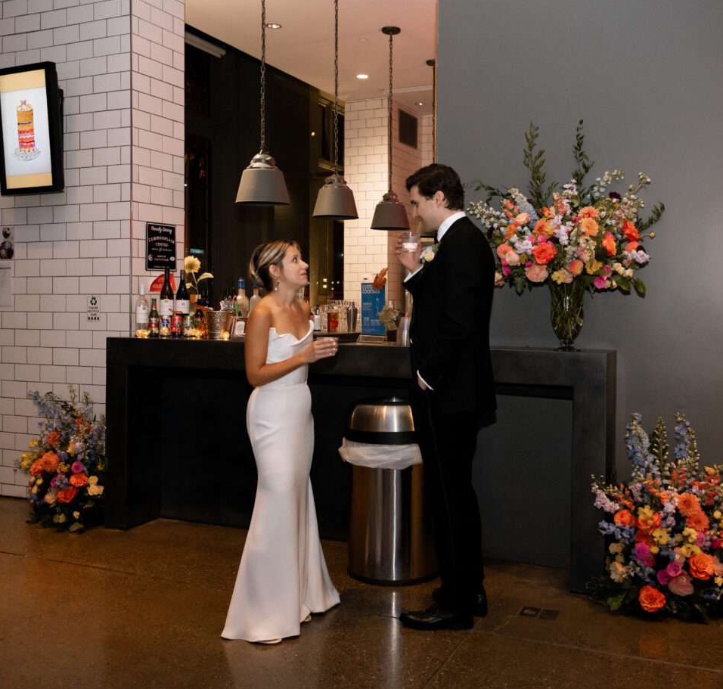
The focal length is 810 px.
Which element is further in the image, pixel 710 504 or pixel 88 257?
pixel 88 257

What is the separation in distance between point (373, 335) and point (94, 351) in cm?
185

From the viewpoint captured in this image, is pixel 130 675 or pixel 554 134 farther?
pixel 554 134

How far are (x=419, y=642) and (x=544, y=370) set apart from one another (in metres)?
1.28

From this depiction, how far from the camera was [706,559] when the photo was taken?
10.2ft

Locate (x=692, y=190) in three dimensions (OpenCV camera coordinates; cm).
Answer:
(149, -69, 361)

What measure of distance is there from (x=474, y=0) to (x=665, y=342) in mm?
1932

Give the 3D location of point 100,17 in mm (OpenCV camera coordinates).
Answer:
(-1564, -1961, 4877)

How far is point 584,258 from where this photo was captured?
3.45m

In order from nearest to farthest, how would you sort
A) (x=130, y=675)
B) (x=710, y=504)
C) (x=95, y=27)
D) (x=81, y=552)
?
(x=130, y=675) < (x=710, y=504) < (x=81, y=552) < (x=95, y=27)

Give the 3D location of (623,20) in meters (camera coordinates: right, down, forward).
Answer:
(1.21, -1.50, 3.73)

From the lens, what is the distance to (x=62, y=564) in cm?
394

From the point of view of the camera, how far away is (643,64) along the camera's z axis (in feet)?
12.1

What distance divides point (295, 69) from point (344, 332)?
5.22m

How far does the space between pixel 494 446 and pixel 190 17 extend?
5434 mm

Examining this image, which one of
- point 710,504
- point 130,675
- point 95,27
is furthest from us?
point 95,27

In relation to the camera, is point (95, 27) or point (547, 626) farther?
point (95, 27)

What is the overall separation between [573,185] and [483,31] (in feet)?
3.18

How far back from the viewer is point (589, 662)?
2.78 meters

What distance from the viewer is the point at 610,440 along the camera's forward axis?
3.56m

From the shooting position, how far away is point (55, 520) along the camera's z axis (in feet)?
14.9

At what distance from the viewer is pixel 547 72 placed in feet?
12.8

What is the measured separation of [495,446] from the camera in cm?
402
